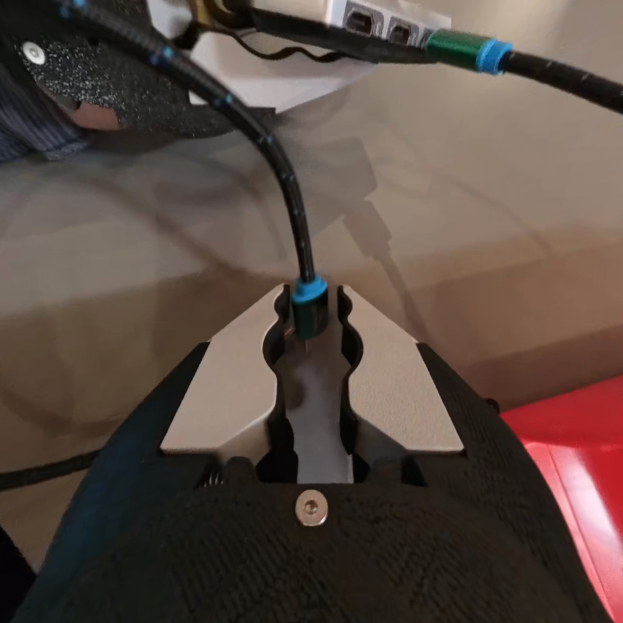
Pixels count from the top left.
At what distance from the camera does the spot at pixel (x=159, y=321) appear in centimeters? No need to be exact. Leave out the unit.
16
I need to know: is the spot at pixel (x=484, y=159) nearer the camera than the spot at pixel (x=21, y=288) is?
Nope.
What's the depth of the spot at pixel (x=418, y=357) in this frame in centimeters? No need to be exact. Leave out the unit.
9
